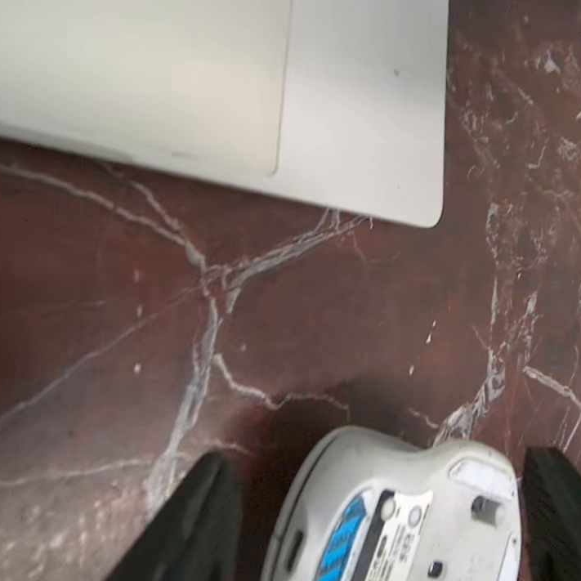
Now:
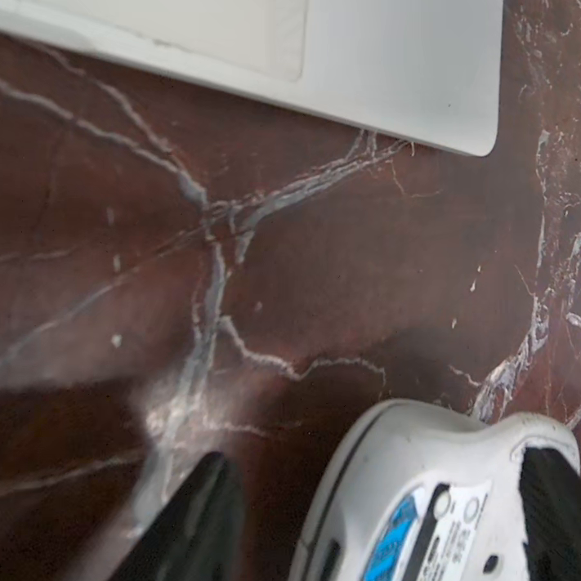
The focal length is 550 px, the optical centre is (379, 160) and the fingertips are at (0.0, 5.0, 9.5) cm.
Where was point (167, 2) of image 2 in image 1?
[180, 125]
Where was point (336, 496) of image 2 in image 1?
[301, 497]
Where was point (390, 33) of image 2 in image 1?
[347, 134]
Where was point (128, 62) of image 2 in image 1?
[153, 168]
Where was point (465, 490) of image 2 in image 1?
[409, 499]
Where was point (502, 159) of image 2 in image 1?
[453, 230]
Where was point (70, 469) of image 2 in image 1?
[102, 464]
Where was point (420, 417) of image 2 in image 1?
[372, 439]
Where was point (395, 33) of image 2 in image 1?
[351, 133]
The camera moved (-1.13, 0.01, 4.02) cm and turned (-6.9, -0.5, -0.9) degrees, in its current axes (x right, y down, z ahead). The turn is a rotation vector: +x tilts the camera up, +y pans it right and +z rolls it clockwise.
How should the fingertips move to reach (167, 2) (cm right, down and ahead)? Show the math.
Same point in image 1: (180, 125)
Lens distortion: small, but non-square pixels can throw off triangulation
Depth ≈ 9.4 cm
Right of the camera ≈ -3.6 cm
Down from the camera ≈ -2.5 cm
From the fingertips = (right, down, depth) - fingertips = (-3.6, -2.5, 9.4) - (0.0, 5.0, 9.5) = (-3.6, -7.5, -0.1) cm
Would closing now pinch that exact spot? no
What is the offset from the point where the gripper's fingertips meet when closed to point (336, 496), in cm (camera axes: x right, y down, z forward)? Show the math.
Same point in image 1: (301, 497)
Lens distortion: small
Without the rotation = (301, 497) rotated by (6.9, 0.5, 0.9) degrees = (306, 410)
Parallax in y = 410 - 496 = -86 px
Pixels from centre = 410 - 160 = 250 px
Depth = (focal length · move down - pixels from centre · move ahead) / parallax = (550 · 0.01 - 250 · 4.02) / (-86) = (5.5 - 1005) / (-86) = -999.5 / (-86) = 11.6 cm
Right of the camera ≈ -0.9 cm
Down from the camera ≈ 6.6 cm
From the fingertips = (right, down, depth) - fingertips = (-0.9, 6.6, 11.6) - (0.0, 5.0, 9.5) = (-0.9, 1.6, 2.1) cm
Would closing now pinch that exact spot? no
